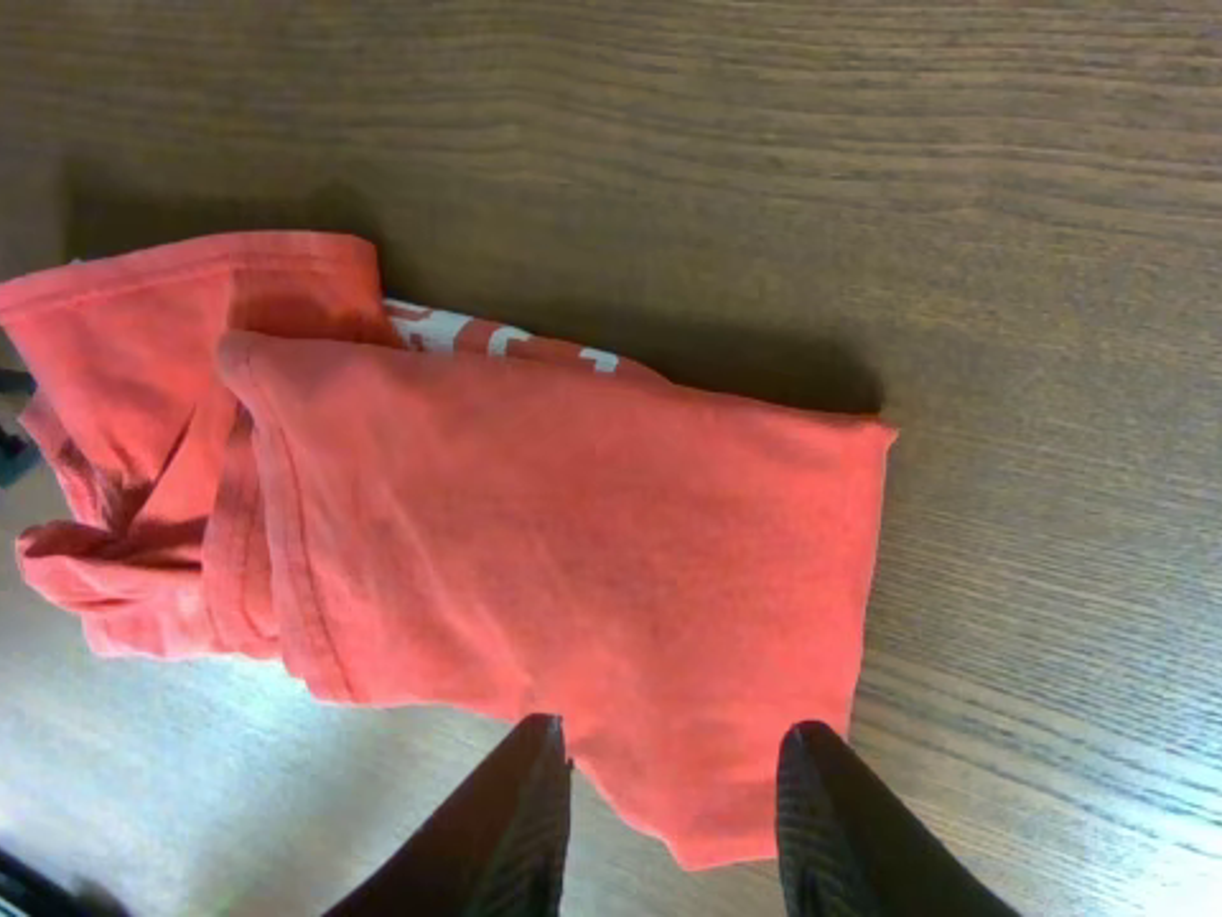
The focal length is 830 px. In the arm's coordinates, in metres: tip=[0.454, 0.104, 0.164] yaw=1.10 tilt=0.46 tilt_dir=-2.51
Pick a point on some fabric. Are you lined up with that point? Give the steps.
Fabric: pixel (528, 533)
Where the gripper would land: (905, 457)
Error right in the image: about -0.113 m
Error up in the image: about -0.029 m
Image right, in the arm's axes = (cos(yaw), sin(yaw)) = (cos(1.10), sin(1.10)) = (0.454, 0.891)
Image up, in the arm's axes = (-sin(yaw), cos(yaw)) = (-0.891, 0.454)
Move = error right * image right + error up * image up = -0.113 * (0.454, 0.891) + (-0.029) * (-0.891, 0.454) = (-0.025, -0.114) m
New position = tip + move = (0.454, 0.104) + (-0.025, -0.114) = (0.429, -0.010) m
Distance to move = sqrt((-0.025)^2 + (-0.114)^2) = 0.117 m
Lined up (within 0.02 m)? 0.117 >= 0.02, so no
